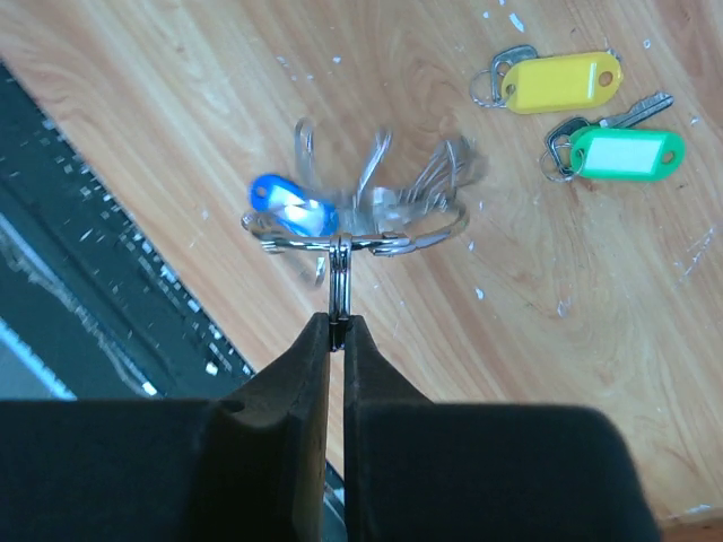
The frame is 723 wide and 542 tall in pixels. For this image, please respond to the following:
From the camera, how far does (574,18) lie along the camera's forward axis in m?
0.182

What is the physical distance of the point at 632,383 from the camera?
23.7 centimetres

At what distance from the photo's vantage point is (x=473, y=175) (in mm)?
209

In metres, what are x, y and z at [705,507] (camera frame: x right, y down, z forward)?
(0.206, 0.142, 0.259)

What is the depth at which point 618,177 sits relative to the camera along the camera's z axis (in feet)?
0.644

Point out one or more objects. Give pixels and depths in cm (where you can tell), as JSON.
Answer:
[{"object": "wood-grain bench", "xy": [170, 102], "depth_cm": 21.5}, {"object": "keyring", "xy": [418, 235]}]

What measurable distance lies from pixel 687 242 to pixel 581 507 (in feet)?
0.755

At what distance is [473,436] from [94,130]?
0.839 ft

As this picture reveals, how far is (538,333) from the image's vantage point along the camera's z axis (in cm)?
23.3

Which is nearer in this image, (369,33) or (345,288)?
(345,288)

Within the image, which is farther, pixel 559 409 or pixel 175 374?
pixel 175 374

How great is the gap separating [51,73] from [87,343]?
155 millimetres

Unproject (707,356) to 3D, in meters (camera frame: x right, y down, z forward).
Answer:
(0.182, 0.046, 0.226)

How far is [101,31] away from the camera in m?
0.207

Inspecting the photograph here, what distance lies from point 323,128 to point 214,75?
5.8 centimetres

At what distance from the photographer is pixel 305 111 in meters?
0.209

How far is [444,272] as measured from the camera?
0.748 ft

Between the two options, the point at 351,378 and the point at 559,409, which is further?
the point at 351,378
